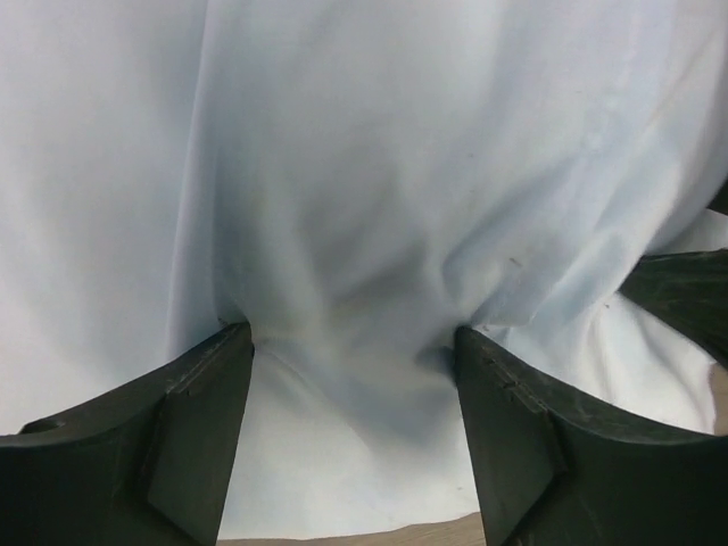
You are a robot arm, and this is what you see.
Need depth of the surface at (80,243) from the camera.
~15.0 cm
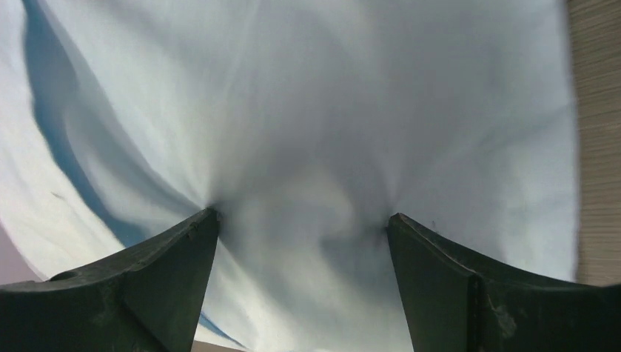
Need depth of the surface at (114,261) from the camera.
~8.6 cm
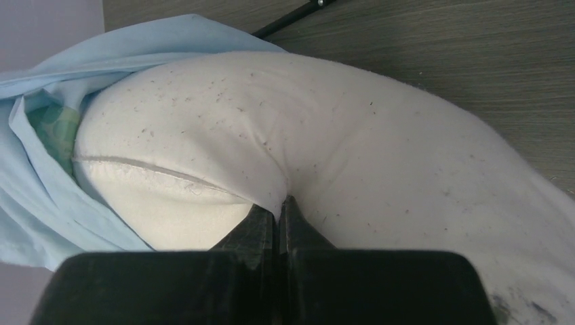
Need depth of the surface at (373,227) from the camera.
~12.7 cm
